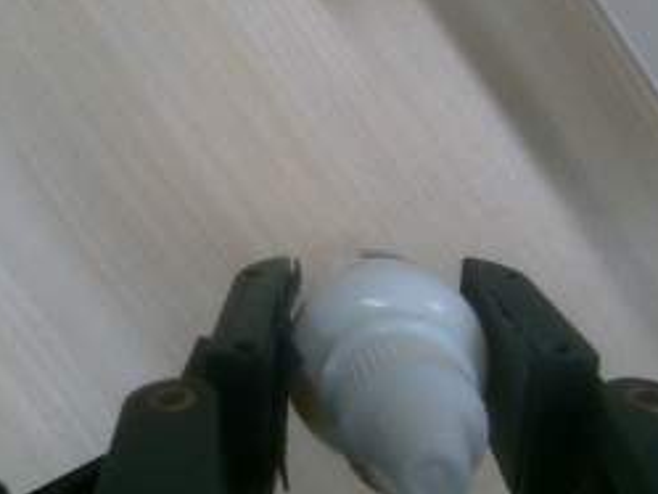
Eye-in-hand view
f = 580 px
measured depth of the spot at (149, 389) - 2.8 inches
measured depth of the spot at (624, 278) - 5.9 inches
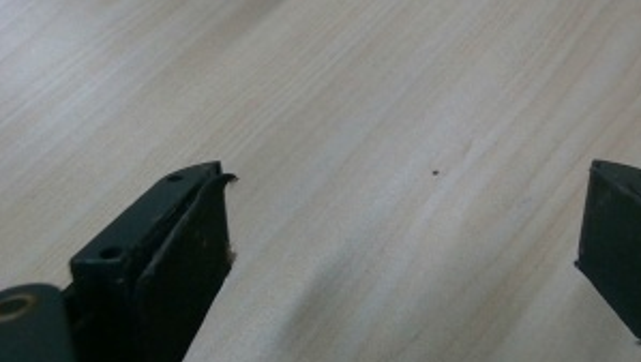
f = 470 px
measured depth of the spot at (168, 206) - 3.2 inches
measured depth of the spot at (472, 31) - 6.3 inches
